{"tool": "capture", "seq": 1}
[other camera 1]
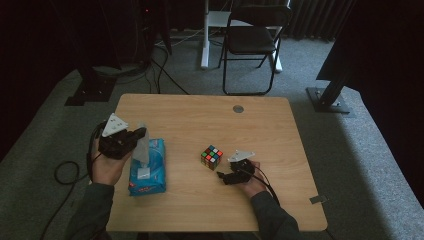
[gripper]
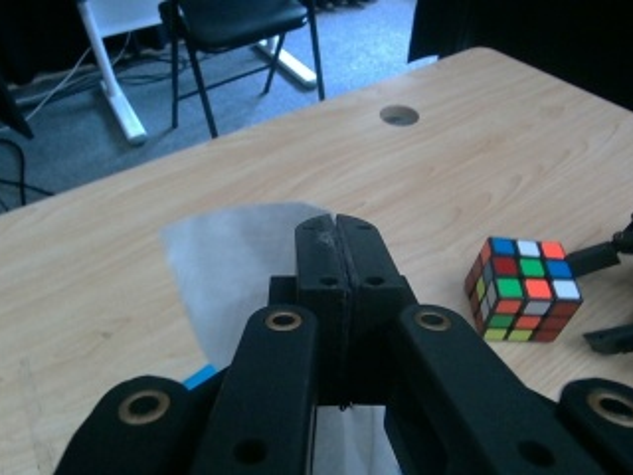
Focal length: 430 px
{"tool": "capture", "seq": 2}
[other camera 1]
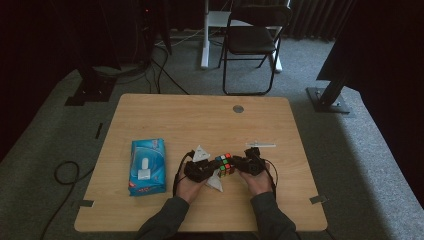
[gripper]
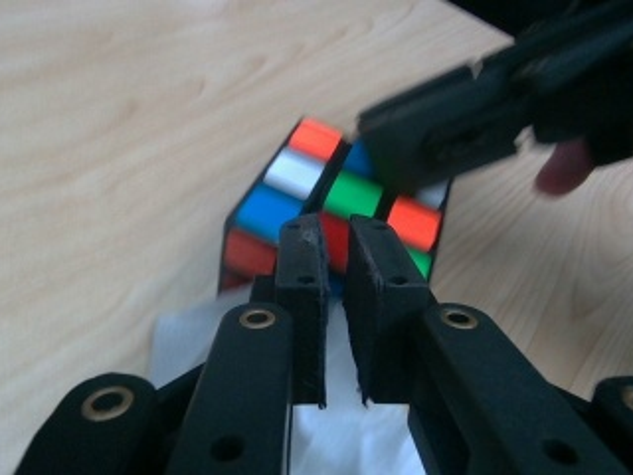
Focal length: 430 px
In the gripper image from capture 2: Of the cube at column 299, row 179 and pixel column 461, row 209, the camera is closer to the cube at column 299, row 179.
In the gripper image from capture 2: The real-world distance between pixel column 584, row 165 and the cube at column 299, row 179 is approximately 9 centimetres.
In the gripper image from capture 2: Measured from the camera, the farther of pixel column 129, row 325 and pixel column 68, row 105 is pixel column 68, row 105.
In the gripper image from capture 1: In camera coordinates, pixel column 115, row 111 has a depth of 162 centimetres.
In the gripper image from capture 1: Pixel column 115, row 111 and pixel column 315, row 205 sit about 149 centimetres from each other.
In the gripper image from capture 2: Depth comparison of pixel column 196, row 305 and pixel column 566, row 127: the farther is pixel column 196, row 305.
